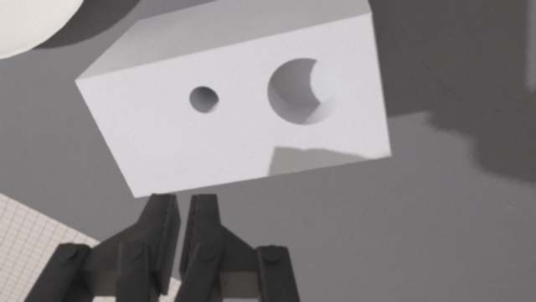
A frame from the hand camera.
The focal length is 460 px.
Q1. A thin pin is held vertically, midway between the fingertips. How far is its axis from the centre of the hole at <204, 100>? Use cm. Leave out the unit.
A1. 2

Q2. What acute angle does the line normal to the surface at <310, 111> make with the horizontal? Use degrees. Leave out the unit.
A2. 0

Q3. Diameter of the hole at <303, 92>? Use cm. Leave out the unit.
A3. 2

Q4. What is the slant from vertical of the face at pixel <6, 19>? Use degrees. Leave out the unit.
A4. 61

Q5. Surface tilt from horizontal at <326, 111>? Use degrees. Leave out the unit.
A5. 90

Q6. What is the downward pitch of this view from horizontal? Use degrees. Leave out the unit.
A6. 57

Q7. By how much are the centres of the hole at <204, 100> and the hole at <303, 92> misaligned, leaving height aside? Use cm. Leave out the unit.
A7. 3

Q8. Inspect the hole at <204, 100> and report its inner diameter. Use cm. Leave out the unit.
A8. 1

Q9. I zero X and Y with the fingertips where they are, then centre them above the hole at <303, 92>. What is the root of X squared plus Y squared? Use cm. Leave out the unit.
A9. 4

